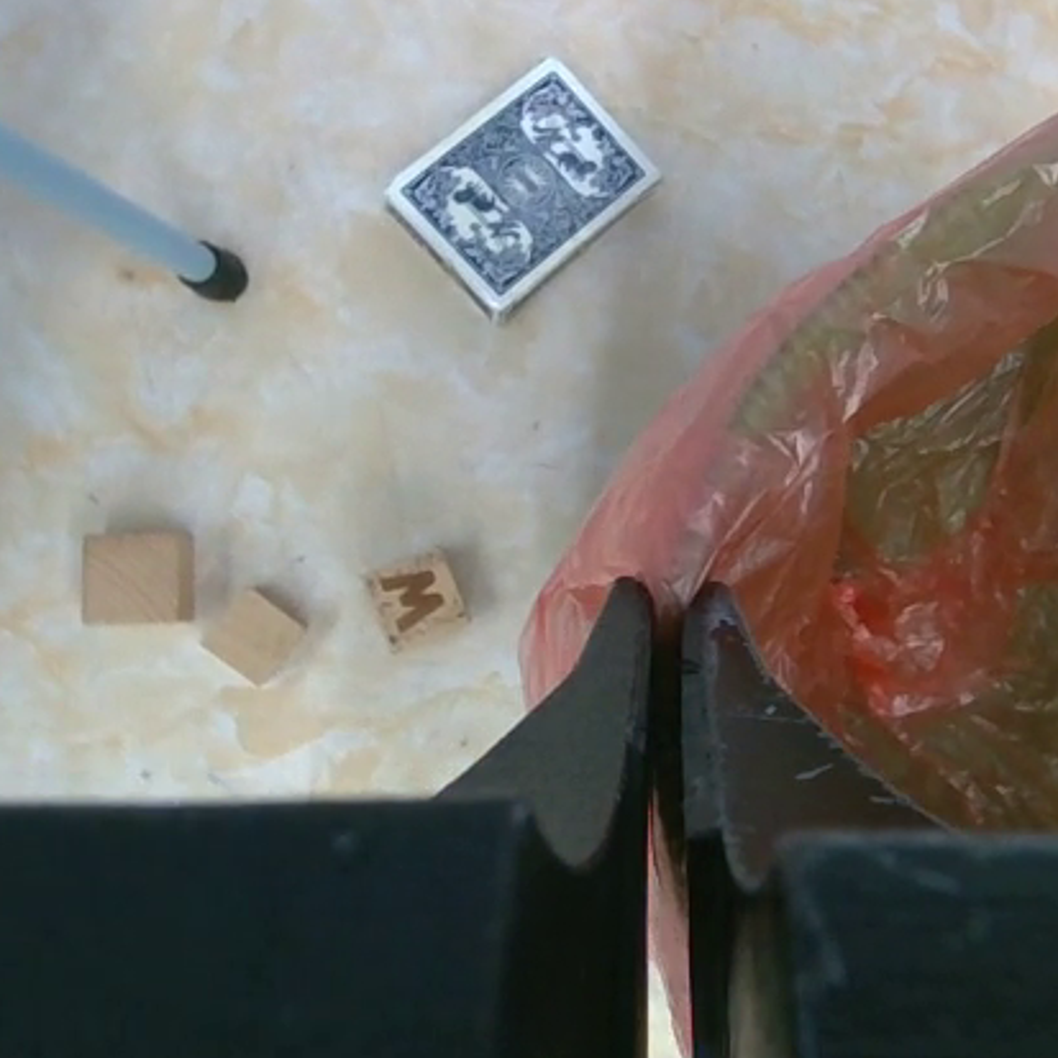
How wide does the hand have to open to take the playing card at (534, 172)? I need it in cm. about 8.9cm
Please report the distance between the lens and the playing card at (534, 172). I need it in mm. about 433mm
